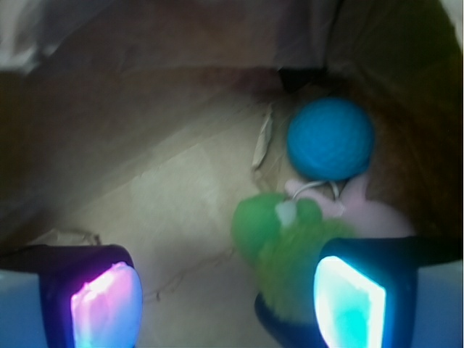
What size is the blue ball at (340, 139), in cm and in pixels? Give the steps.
Physical size ≈ 3.9 cm
Endpoints: (287, 139), (373, 139)
Size in pixels = 373 - 287 = 86 px
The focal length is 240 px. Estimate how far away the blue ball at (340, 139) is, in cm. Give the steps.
Depth = focal length * physical size / size in pixels = 240 * 3.9 / 86 = 10.9 cm
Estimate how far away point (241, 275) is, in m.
0.128
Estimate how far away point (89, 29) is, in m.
0.068
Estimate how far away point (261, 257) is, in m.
0.097
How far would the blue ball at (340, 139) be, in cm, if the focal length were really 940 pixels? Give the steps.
Depth = focal length * physical size / size in pixels = 940 * 3.9 / 86 = 42.6 cm
